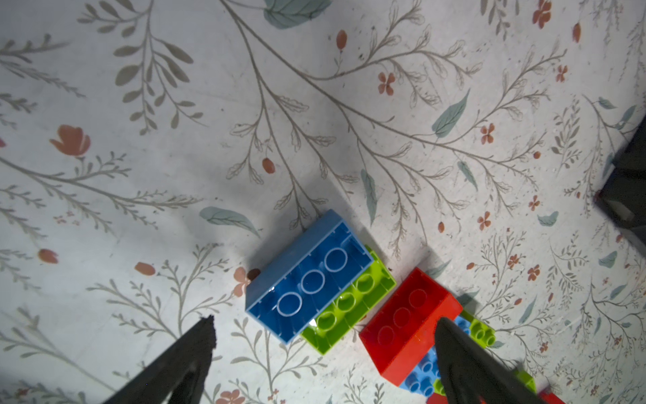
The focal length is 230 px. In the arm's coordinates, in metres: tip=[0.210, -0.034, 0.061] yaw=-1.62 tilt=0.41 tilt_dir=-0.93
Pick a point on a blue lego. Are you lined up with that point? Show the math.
Blue lego: pixel (324, 261)
Going straight down, the gripper lands at: (307, 294)
Gap right in the picture ≈ 0.009 m
Gap up in the picture ≈ 0.016 m
Picture right, in the arm's axes = (cos(yaw), sin(yaw)) = (cos(-1.62), sin(-1.62)) = (-0.049, -0.999)
Picture up, in the arm's axes = (-sin(yaw), cos(yaw)) = (0.999, -0.049)
Move = gap right * picture right + gap up * picture up = 0.009 * (-0.049, -0.999) + 0.016 * (0.999, -0.049) = (0.016, -0.010) m
Goal = tip + move = (0.210, -0.034) + (0.016, -0.010) = (0.226, -0.044) m
Distance to move = sqrt(0.016^2 + (-0.010)^2) = 0.019 m
Lined up (within 0.02 m)? 0.019 < 0.02, so yes
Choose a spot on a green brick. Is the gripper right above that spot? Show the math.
Green brick: pixel (368, 289)
Going straight down, the gripper lands at: (307, 294)
Gap right in the picture ≈ 0.043 m
Gap up in the picture ≈ -0.011 m (as if seen from straight overhead; perspective puts the point's pixel above the landing spot)
Picture right, in the arm's axes = (cos(yaw), sin(yaw)) = (cos(-1.62), sin(-1.62)) = (-0.049, -0.999)
Picture up, in the arm's axes = (-sin(yaw), cos(yaw)) = (0.999, -0.049)
Move = gap right * picture right + gap up * picture up = 0.043 * (-0.049, -0.999) + (-0.011) * (0.999, -0.049) = (-0.013, -0.042) m
Goal = tip + move = (0.210, -0.034) + (-0.013, -0.042) = (0.197, -0.076) m
Distance to move = sqrt((-0.013)^2 + (-0.042)^2) = 0.044 m
Lined up (within 0.02 m)? 0.044 >= 0.02, so no
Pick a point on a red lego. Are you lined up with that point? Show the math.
Red lego: pixel (398, 335)
Going straight down, the gripper lands at: (307, 294)
Gap right in the picture ≈ 0.059 m
Gap up in the picture ≈ -0.039 m
Picture right, in the arm's axes = (cos(yaw), sin(yaw)) = (cos(-1.62), sin(-1.62)) = (-0.049, -0.999)
Picture up, in the arm's axes = (-sin(yaw), cos(yaw)) = (0.999, -0.049)
Move = gap right * picture right + gap up * picture up = 0.059 * (-0.049, -0.999) + (-0.039) * (0.999, -0.049) = (-0.042, -0.057) m
Goal = tip + move = (0.210, -0.034) + (-0.042, -0.057) = (0.168, -0.091) m
Distance to move = sqrt((-0.042)^2 + (-0.057)^2) = 0.071 m
Lined up (within 0.02 m)? 0.071 >= 0.02, so no
